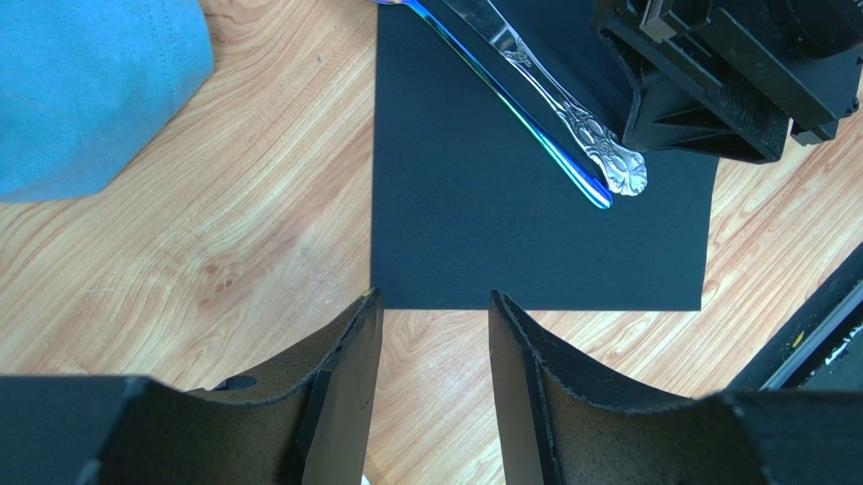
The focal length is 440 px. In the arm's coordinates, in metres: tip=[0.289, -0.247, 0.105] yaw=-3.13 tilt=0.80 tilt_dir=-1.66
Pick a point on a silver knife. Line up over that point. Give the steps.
Silver knife: at (618, 160)
Spot straight below the gripper: (419, 267)
Gap right in the image ≈ 0.113 m
Gap up in the image ≈ 0.061 m
Image right, in the arm's axes = (cos(yaw), sin(yaw)) = (cos(-3.13), sin(-3.13)) = (-1.000, -0.012)
Image up, in the arm's axes = (-sin(yaw), cos(yaw)) = (0.012, -1.000)
Move = gap right × image right + gap up × image up = 0.113 × (-1.000, -0.012) + 0.061 × (0.012, -1.000) = (-0.112, -0.062) m
New position = tip + move = (0.289, -0.247) + (-0.112, -0.062) = (0.177, -0.309) m
Length of the move = √((-0.112)² + (-0.062)²) = 0.128 m
Lined up before moving (within 0.02 m)? 0.128 ≥ 0.02, so no
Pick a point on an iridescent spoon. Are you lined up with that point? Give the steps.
Iridescent spoon: at (597, 194)
Spot straight below the gripper: (419, 267)
Gap right in the image ≈ 0.101 m
Gap up in the image ≈ 0.042 m
Image right, in the arm's axes = (cos(yaw), sin(yaw)) = (cos(-3.13), sin(-3.13)) = (-1.000, -0.012)
Image up, in the arm's axes = (-sin(yaw), cos(yaw)) = (0.012, -1.000)
Move = gap right × image right + gap up × image up = 0.101 × (-1.000, -0.012) + 0.042 × (0.012, -1.000) = (-0.100, -0.043) m
New position = tip + move = (0.289, -0.247) + (-0.100, -0.043) = (0.189, -0.290) m
Length of the move = √((-0.100)² + (-0.043)²) = 0.109 m
Lined up (within 0.02 m)? 0.109 ≥ 0.02, so no
